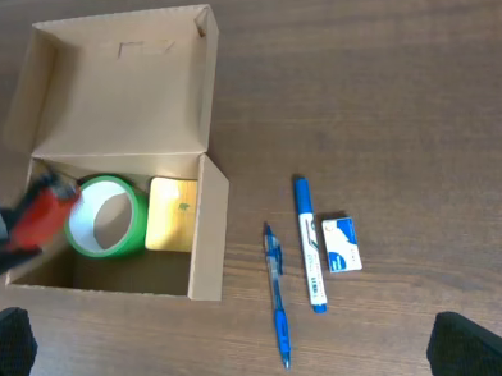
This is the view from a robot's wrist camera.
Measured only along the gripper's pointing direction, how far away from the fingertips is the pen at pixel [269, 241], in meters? About 0.308 m
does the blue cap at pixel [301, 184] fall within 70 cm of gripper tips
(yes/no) Yes
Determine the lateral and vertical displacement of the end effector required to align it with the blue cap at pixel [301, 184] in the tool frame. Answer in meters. Right 0.072 m, then down 0.124 m
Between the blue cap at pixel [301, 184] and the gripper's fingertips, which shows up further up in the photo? The blue cap at pixel [301, 184]
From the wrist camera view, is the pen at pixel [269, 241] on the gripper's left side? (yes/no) No
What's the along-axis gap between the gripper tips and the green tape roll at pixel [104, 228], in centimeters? About 35.6 cm
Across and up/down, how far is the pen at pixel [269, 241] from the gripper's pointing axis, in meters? Right 0.037 m, then down 0.178 m
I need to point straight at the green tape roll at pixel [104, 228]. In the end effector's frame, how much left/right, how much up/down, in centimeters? Left 15.7 cm, then down 19.3 cm
